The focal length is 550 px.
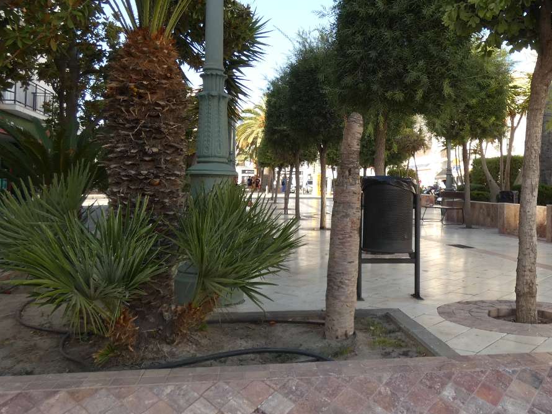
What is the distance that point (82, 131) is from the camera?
534 cm

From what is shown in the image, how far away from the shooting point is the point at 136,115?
308 centimetres

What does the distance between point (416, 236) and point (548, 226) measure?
727 centimetres

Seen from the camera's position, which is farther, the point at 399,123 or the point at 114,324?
the point at 399,123

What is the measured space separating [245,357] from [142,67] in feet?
5.72

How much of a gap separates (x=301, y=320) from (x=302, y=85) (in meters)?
10.5

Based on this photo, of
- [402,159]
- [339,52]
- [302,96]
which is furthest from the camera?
[402,159]

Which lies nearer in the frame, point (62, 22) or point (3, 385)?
point (3, 385)

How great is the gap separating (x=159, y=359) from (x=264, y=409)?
100 centimetres

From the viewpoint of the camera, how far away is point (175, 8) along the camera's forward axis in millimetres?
3307

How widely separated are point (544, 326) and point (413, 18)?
5.35 m

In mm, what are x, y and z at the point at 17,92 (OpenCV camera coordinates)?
(-8684, -3939, 19646)

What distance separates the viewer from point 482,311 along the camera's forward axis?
184 inches

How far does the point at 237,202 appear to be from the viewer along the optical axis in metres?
3.33

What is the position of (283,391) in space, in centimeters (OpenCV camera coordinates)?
(4, 80, 243)

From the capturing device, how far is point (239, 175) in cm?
500

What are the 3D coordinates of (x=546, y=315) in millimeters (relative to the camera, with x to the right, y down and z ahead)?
(2284, 921, 4426)

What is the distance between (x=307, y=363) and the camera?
2.72 metres

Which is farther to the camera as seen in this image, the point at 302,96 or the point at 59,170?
the point at 302,96

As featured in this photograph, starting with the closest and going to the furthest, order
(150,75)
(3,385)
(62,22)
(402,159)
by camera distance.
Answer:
(3,385) < (150,75) < (62,22) < (402,159)

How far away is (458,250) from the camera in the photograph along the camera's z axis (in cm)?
1001

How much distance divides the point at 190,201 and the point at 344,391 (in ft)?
5.27

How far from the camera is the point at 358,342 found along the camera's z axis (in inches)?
137
